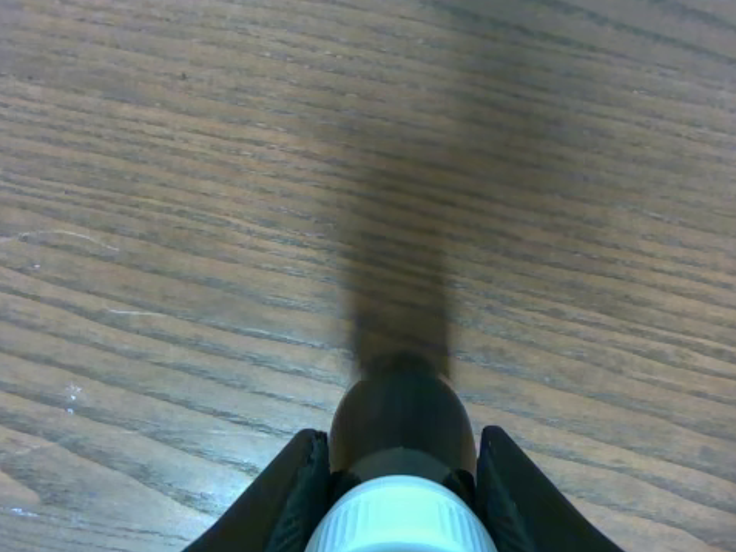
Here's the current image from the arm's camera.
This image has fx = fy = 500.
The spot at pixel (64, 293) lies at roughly 17.8 cm from the camera.
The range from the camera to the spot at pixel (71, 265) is 17.8 cm.
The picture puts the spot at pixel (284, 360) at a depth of 17.4 cm.
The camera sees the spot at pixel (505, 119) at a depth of 17.6 cm.
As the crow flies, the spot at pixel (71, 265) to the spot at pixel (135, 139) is 4.9 cm.
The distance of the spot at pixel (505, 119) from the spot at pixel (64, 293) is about 16.6 cm.
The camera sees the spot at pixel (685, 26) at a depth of 17.5 cm.
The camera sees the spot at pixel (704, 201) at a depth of 17.1 cm.
